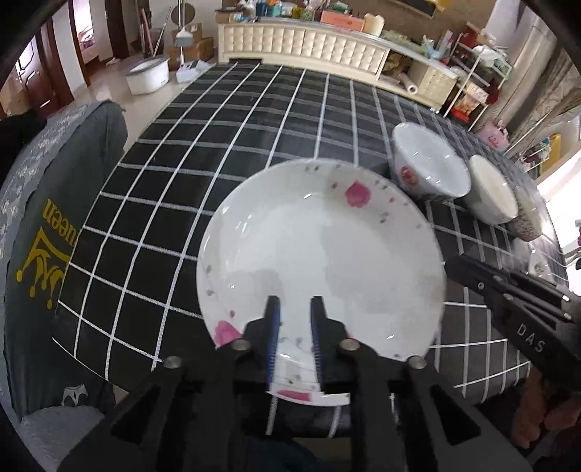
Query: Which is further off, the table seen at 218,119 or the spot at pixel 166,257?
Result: Looks like the table seen at 218,119.
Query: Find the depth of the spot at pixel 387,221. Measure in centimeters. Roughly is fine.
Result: Looks like 19 cm.
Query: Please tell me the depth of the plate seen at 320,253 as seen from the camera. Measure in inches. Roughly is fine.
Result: 7 in or so.
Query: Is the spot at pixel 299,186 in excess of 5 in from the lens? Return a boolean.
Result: True
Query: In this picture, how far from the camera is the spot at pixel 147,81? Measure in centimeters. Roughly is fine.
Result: Roughly 89 cm.
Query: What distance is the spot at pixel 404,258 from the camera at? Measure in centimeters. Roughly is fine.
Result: The spot at pixel 404,258 sits about 18 cm away.
